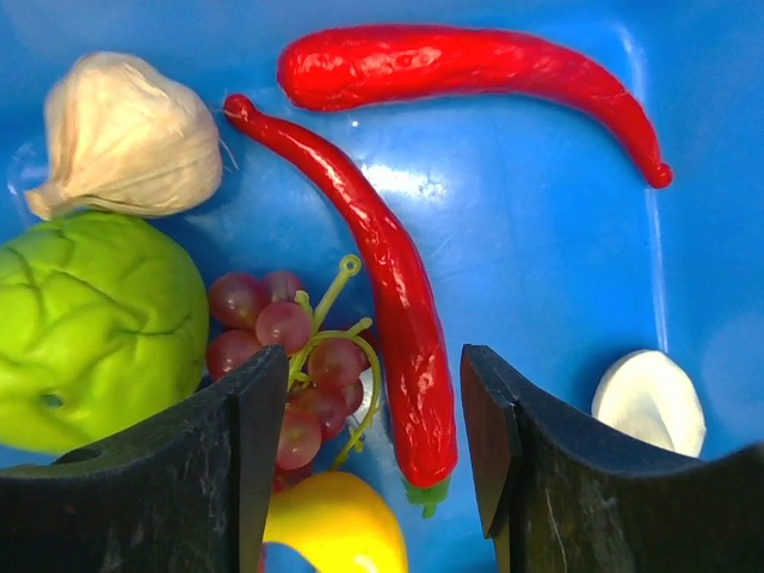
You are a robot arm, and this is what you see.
- How far is the yellow pepper @ <333, 519> from where the fingertips are? Measure in cm. Tell me briefly.
- 6.2 centimetres.
